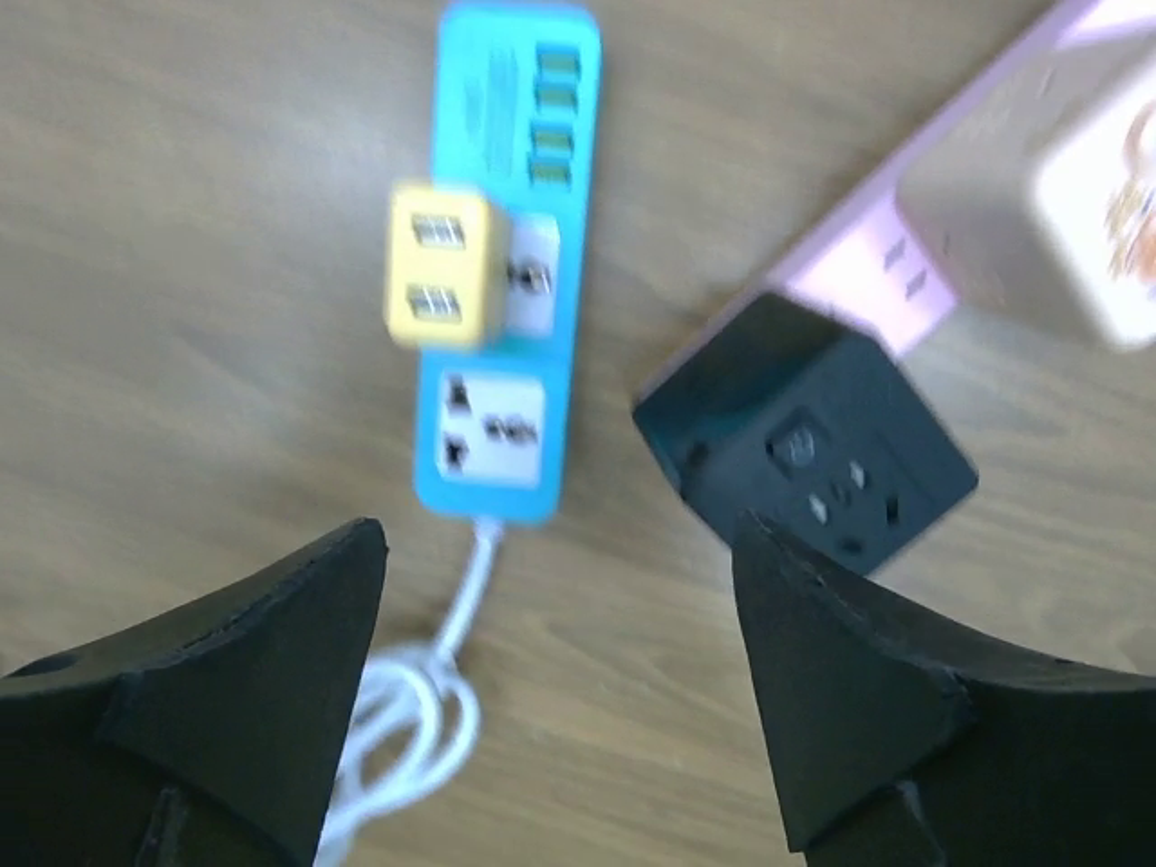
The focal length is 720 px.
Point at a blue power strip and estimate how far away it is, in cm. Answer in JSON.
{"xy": [519, 67], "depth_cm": 20.9}
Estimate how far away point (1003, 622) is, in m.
0.272
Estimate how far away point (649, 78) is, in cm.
23.7
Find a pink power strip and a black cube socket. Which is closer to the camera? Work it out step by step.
Pink power strip: at (860, 270), depth ≈ 21.5 cm
Black cube socket: at (788, 419), depth ≈ 16.4 cm
Comparison: 16.4 < 21.5
Closer to the camera: black cube socket
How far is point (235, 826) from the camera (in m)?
0.080
